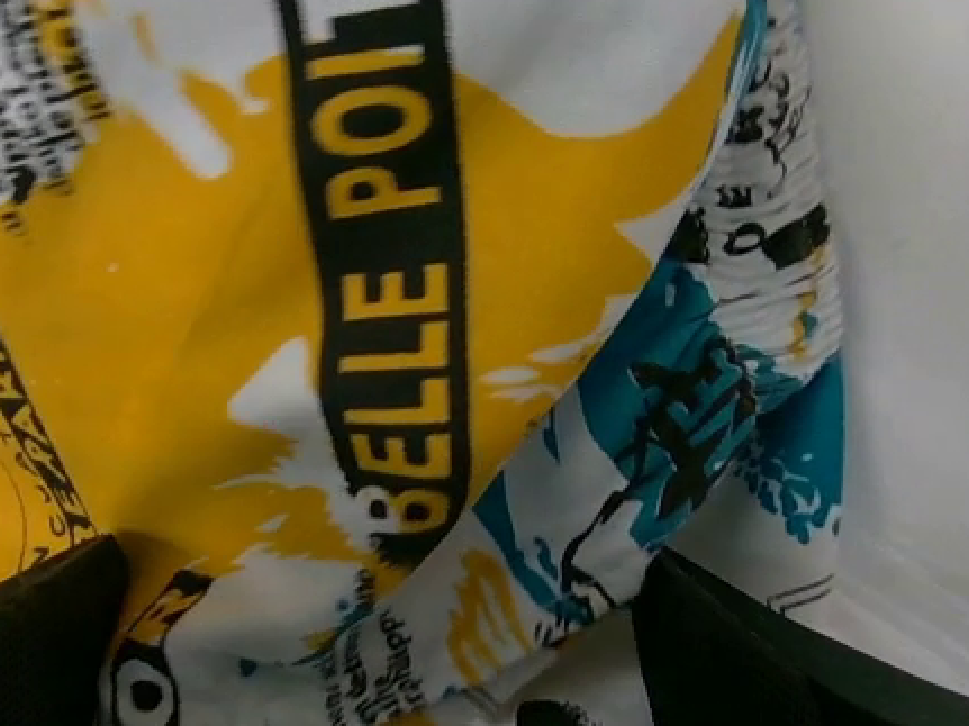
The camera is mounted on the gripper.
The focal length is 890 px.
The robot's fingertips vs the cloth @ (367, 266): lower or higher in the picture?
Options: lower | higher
lower
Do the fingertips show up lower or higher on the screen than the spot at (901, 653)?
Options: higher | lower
higher
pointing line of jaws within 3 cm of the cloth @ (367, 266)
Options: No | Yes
No
